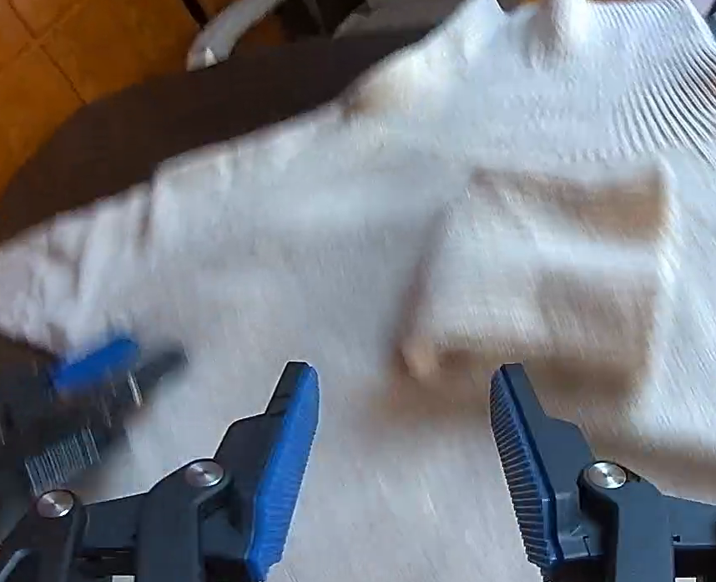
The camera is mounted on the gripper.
Query: Any idea how far the folded cuff at (x=536, y=263) is from the sweater at (x=570, y=239)? Use cm.
Result: 1.8 cm
Query: Kindly provide the distance between the point at (x=92, y=442) and the point at (x=98, y=66).
(A) 20.6 cm
(B) 36.7 cm
(C) 65.2 cm
(D) 115.9 cm
Result: (D) 115.9 cm
Query: between the sweater at (x=570, y=239) and the point at (x=355, y=104) which is further from camera
(A) the sweater at (x=570, y=239)
(B) the point at (x=355, y=104)
Result: (B) the point at (x=355, y=104)
Query: Estimate the distance from the camera to the folded cuff at (x=536, y=263).
(A) 28.8 cm
(B) 17.5 cm
Result: (B) 17.5 cm
